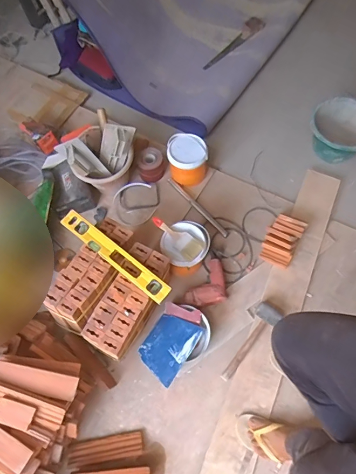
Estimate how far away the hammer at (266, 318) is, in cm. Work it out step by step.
Opposite edges: (278, 309), (221, 376)
Real size across the line of sight ≈ 30.7 cm
Size in pixels = √((278 − 221)² + (376 − 309)²) = 88 px
Focal length ≈ 370 px
Distance from the camera = focal length × real size ÷ size in pixels = 370 × 30.7 ÷ 88 = 129.1 cm
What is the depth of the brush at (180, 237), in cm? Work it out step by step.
Opposite edges: (151, 219), (201, 251)
Real size across the line of sight ≈ 20.8 cm
Size in pixels = √((201 − 151)² + (251 − 219)²) = 59 px
Distance from the camera = focal length × real size ÷ size in pixels = 370 × 20.8 ÷ 59 = 130.4 cm
